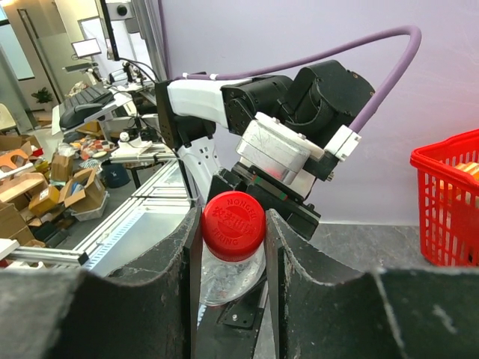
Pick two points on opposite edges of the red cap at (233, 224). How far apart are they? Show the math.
Actual size ≈ 3.3 cm
Edges: (233, 191), (233, 261)
Size in the image = 261 - 191 = 70 px
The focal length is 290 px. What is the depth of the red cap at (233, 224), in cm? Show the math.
Distance = focal length · actual size / size in the image = 290 · 3.3 / 70 = 13.7 cm
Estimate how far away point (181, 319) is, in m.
0.085
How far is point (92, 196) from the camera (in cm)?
251.3
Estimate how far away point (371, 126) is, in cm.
69.7
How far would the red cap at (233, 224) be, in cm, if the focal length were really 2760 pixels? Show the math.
Distance = focal length · actual size / size in the image = 2760 · 3.3 / 70 = 130.1 cm
